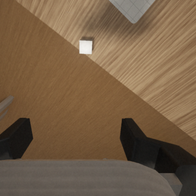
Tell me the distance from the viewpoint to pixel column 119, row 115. Maybe 1366 millimeters.
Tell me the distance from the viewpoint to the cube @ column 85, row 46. Maybe 295 millimeters.
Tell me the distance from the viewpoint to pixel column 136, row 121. Maybe 1414 millimeters.
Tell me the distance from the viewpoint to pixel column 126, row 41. Maybe 320 millimeters.
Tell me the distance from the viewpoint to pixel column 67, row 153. Maybe 1831 millimeters.
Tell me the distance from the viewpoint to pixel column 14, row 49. Maybe 936 millimeters.
